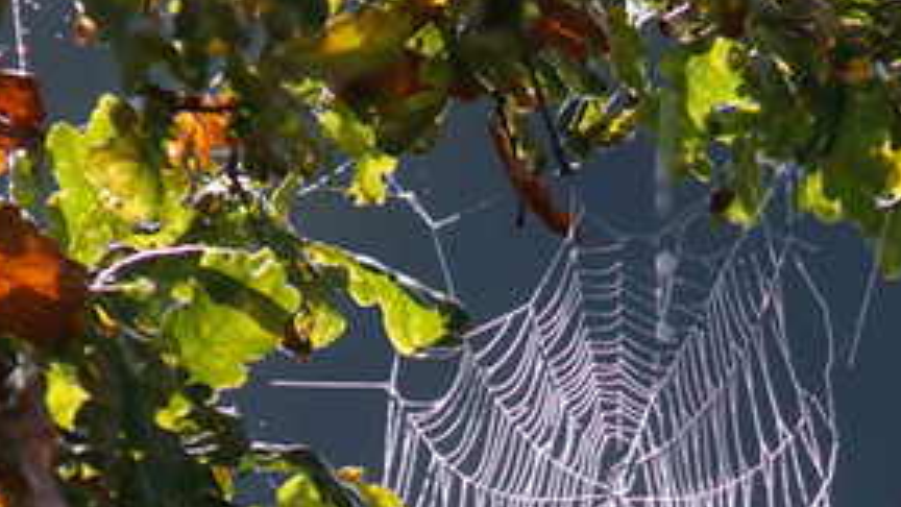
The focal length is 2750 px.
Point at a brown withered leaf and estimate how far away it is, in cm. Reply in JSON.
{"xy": [533, 189], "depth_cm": 92.9}
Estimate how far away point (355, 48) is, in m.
0.880
